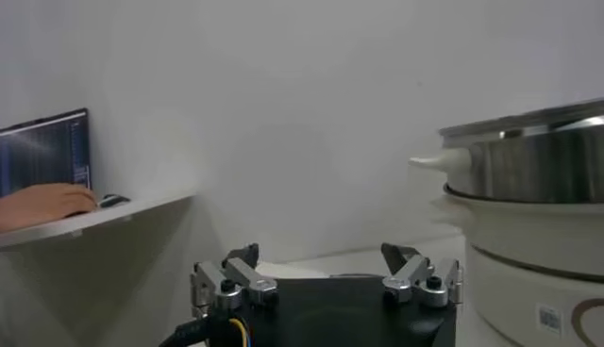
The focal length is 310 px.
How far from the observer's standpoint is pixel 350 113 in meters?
0.66

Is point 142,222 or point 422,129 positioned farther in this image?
point 142,222

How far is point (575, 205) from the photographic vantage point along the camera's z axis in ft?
0.72

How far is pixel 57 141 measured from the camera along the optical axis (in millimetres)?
789

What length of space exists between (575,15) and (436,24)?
0.24 metres

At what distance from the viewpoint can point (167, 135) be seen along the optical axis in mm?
737

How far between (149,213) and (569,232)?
79.1cm

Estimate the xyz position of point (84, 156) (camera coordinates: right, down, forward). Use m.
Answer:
(-0.555, -0.049, 0.771)

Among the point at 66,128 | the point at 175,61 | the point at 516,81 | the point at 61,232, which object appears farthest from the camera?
the point at 66,128

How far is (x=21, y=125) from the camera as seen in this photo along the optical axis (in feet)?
2.66

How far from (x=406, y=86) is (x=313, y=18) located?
242 millimetres

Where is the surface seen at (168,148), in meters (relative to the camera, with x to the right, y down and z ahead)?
(-0.327, -0.067, 0.739)

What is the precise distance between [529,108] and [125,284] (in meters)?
1.01

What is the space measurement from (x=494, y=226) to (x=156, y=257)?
749mm

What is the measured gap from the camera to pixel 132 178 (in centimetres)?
76.4

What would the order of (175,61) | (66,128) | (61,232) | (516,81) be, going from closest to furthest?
(61,232), (516,81), (175,61), (66,128)

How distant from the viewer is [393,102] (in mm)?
643

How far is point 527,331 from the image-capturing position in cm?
26.6

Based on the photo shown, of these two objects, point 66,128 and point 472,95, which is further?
point 66,128

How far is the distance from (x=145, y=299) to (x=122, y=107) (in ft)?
1.59

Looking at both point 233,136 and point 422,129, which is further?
point 233,136

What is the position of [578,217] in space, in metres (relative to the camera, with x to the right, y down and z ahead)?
(0.200, 0.030, 0.225)

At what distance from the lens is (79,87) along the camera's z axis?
0.77 m
